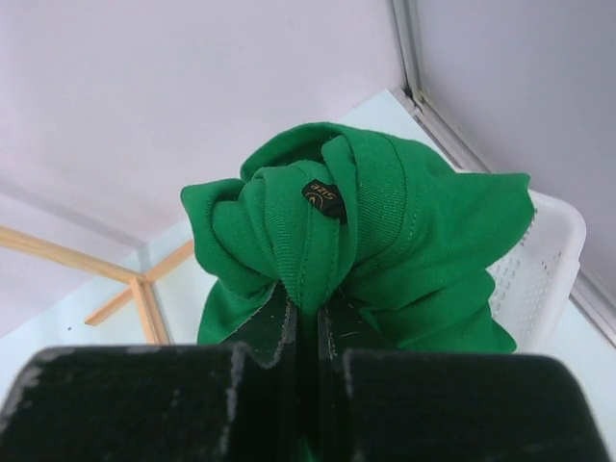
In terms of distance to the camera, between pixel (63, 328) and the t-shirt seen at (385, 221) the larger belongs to pixel (63, 328).
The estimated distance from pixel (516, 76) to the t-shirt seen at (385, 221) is 393 millimetres.
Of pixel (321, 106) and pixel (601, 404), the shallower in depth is pixel (601, 404).
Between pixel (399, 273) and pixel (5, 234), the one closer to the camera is pixel (399, 273).
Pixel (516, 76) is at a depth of 408 millimetres.
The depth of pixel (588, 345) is 432 millimetres.
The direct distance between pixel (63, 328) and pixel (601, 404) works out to 881 millimetres.
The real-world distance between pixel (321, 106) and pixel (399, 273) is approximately 585 millimetres.
